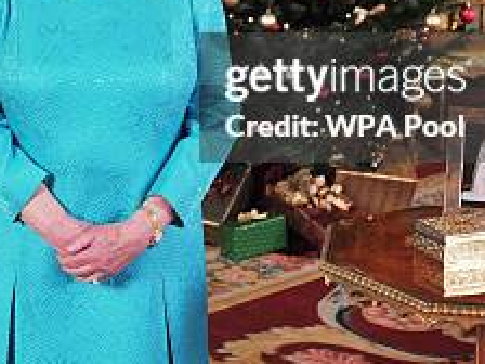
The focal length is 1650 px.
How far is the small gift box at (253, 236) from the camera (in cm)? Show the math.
Edge pixels: (218, 242), (287, 226)
True span ≈ 24.8 cm
Span in the image = √((287 - 218)² + (242 - 226)²) = 71 px
Depth = focal length · true span / span in the image = 1650 · 24.8 / 71 = 576.3 cm
